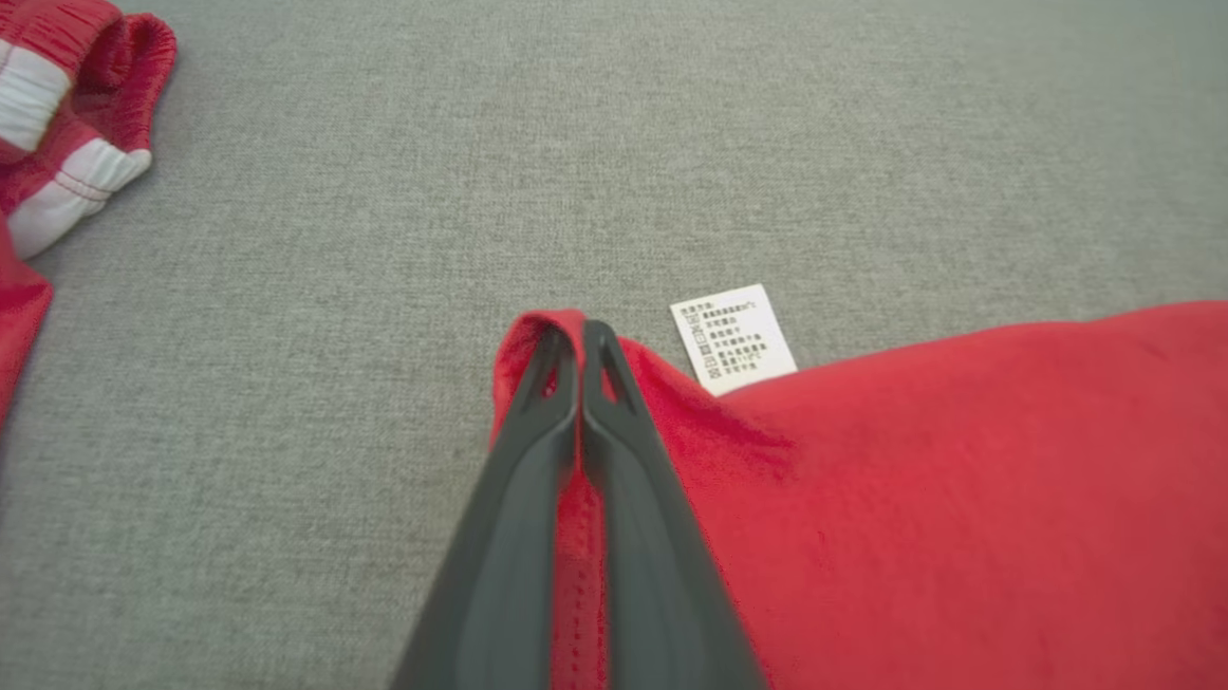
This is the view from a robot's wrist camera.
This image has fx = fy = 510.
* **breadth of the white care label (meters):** 0.025
